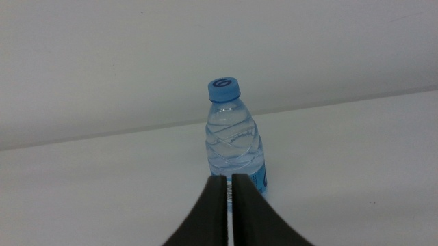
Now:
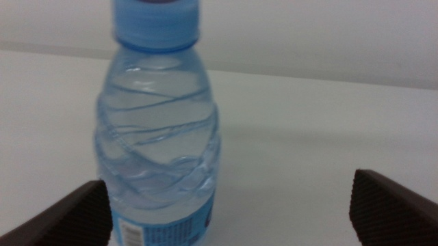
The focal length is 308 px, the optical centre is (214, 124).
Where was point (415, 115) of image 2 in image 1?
[395, 115]
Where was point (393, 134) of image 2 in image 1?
[379, 129]
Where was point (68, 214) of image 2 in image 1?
on the gripper
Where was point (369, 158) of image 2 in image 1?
[361, 145]
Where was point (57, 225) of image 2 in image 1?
on the gripper
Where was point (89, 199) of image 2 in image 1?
on the gripper
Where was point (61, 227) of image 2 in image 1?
on the gripper
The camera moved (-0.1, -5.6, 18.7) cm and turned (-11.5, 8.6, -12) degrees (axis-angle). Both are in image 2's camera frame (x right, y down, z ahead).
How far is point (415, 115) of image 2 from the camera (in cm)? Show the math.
In image 1: (395, 115)
Lens distortion: small
Corrected for the turn = (395, 115) rotated by (11.5, -8.6, 12) degrees = (344, 87)
Disparity in x = 344 - 415 = -71 px
Pixels from centre = 344 - 214 = 130 px
Depth = (focal length * move right - pixels from centre * move ahead) / disparity = (308 * (-0.1) - 130 * 18.7) / (-71) = (-30.8 - 2431) / (-71) = -2461.8 / (-71) = 34.7 cm
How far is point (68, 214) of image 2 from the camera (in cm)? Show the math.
In image 1: it moves with the camera, so can't triangulate
Estimated depth: about 9.2 cm
